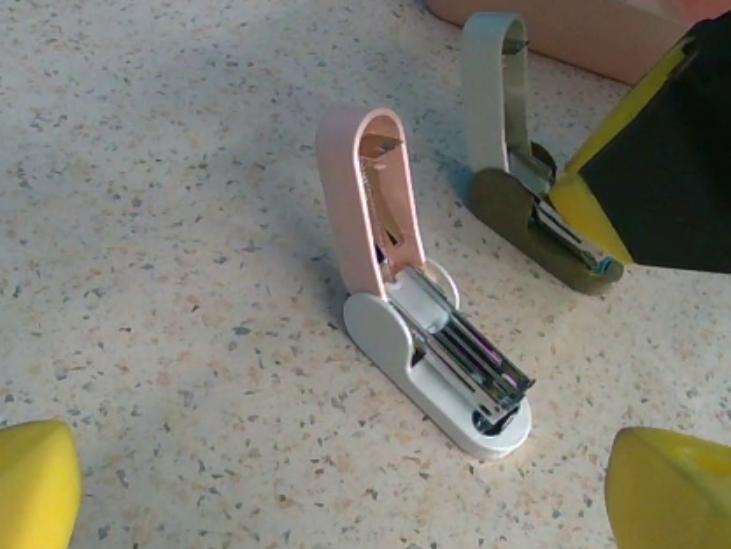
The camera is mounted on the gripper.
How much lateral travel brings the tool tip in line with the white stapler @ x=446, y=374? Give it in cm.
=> 3.1cm right or so.
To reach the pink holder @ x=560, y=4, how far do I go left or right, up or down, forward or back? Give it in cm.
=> That's 10.2cm right, 1.4cm up and 26.6cm forward.
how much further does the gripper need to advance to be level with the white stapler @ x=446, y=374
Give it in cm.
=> Close to 9.2cm.
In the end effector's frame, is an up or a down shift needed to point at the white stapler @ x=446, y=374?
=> It's down.
